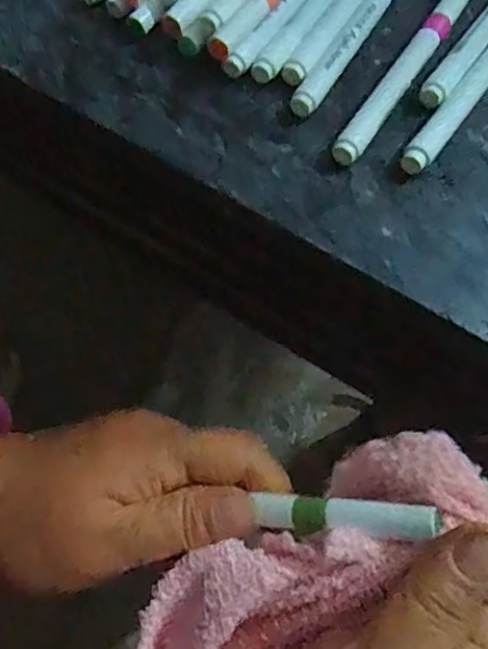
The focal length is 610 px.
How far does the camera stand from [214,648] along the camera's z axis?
0.214 metres

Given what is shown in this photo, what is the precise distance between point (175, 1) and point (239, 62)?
4.3 cm

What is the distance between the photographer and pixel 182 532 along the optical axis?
0.734 ft

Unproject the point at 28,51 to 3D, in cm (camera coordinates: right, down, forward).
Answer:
(-10.3, -13.1, 27.8)

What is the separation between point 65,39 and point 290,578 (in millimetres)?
253

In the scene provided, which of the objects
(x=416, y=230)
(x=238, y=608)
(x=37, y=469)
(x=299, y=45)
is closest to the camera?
(x=238, y=608)

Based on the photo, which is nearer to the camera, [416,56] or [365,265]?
[365,265]

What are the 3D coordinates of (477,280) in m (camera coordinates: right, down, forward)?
(0.093, -0.018, 0.251)

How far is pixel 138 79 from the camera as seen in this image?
0.272 meters

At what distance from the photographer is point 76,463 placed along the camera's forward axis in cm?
22.9

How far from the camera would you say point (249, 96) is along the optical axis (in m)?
0.278

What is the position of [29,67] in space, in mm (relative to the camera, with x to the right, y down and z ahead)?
(-100, -120, 271)

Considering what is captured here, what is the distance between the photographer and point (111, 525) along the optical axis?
218 millimetres

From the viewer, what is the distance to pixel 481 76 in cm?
28.8

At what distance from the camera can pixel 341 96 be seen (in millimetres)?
276

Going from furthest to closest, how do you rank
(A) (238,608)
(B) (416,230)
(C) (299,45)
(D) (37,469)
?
(C) (299,45) → (B) (416,230) → (D) (37,469) → (A) (238,608)

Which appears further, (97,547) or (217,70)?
(217,70)

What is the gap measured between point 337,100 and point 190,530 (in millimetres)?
193

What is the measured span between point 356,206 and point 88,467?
152 millimetres

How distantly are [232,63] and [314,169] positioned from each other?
0.064m

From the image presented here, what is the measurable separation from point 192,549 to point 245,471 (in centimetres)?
3.4

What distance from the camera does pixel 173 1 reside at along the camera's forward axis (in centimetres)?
27.5
